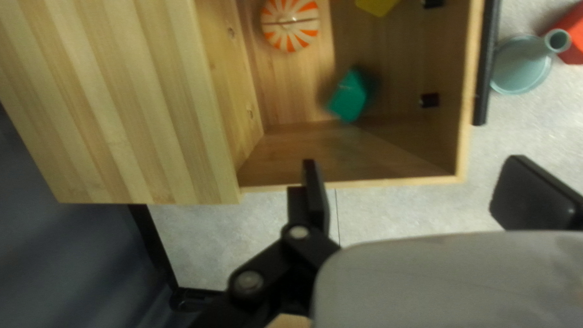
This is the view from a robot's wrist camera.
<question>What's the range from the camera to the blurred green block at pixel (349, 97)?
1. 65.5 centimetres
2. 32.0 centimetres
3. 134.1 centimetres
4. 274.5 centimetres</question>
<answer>2</answer>
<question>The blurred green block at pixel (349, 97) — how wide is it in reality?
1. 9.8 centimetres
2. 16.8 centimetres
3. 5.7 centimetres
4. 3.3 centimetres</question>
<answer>4</answer>
